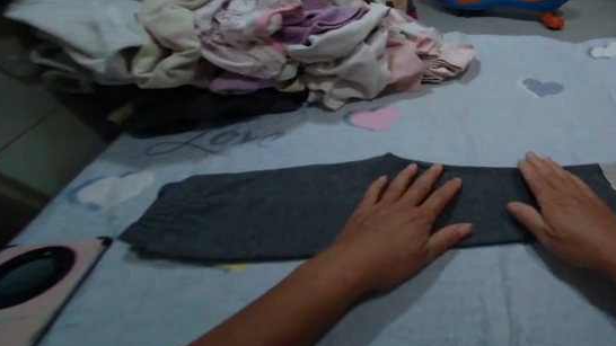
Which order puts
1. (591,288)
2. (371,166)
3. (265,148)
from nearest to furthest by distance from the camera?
(591,288) → (371,166) → (265,148)

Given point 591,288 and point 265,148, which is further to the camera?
point 265,148

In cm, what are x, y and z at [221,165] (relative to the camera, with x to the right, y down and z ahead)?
(-9.3, -1.7, 52.7)

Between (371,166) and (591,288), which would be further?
(371,166)

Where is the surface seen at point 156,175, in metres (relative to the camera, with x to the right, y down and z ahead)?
(-0.154, -0.006, 0.542)

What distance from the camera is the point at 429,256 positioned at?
345 mm

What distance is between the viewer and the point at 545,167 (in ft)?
1.15

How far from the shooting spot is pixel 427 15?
6.192ft

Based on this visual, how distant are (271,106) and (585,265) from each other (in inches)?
18.27

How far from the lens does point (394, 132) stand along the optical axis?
49.6 centimetres

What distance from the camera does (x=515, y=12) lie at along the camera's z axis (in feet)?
4.77

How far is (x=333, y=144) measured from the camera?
50.6cm

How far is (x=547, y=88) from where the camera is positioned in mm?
475

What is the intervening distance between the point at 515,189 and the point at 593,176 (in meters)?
0.10

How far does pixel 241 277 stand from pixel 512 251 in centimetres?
24.5

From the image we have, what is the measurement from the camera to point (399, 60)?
0.51m

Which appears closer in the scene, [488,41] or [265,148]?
[265,148]

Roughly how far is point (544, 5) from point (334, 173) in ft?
5.76

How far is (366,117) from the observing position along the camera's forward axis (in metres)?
0.53

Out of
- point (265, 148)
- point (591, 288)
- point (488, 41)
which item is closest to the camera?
point (591, 288)

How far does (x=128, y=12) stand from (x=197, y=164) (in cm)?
24.4

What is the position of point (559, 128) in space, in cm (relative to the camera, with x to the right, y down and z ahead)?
(32.5, -6.0, 41.9)

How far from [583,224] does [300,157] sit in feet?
1.12
